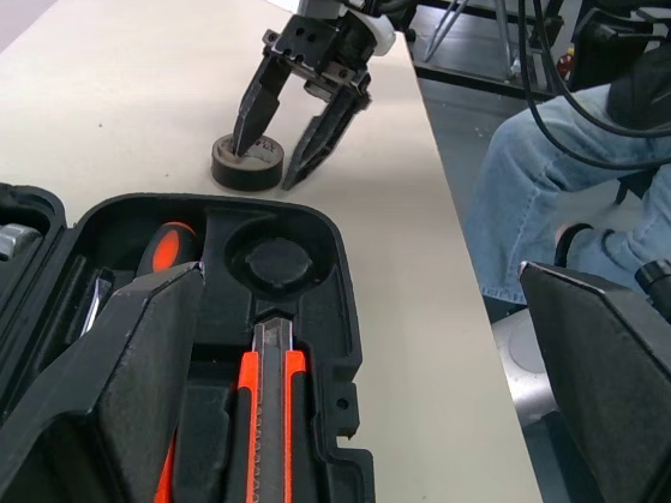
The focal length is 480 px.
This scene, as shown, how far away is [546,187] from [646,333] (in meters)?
0.947

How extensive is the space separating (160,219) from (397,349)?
148mm

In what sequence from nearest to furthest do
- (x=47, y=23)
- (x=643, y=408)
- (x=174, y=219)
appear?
(x=643, y=408), (x=174, y=219), (x=47, y=23)

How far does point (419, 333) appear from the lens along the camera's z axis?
248 mm

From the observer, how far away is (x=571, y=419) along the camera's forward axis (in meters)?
0.085

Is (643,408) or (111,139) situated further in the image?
(111,139)

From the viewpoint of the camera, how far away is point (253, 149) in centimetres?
32.6

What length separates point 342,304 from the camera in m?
0.226

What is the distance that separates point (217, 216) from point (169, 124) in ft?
0.454

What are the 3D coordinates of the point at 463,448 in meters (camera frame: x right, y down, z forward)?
(0.056, 0.086, 0.207)

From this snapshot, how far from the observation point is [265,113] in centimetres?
31.4

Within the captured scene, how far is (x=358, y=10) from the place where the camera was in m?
0.258

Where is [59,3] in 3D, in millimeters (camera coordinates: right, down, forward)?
(-292, -264, 492)

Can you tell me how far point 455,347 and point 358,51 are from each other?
0.179 metres

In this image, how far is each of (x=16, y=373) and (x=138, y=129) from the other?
0.720 feet

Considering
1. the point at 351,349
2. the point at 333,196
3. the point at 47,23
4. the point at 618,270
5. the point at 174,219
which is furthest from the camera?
the point at 618,270

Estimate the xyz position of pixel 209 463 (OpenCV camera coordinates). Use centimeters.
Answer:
(-4.6, 7.8, 17.0)

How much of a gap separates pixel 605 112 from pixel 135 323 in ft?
3.149

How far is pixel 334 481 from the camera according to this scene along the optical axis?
0.169m

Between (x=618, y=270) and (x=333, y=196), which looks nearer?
(x=333, y=196)

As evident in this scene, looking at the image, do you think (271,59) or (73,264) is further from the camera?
(271,59)

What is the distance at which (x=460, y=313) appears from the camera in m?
0.260

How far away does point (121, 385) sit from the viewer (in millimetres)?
63
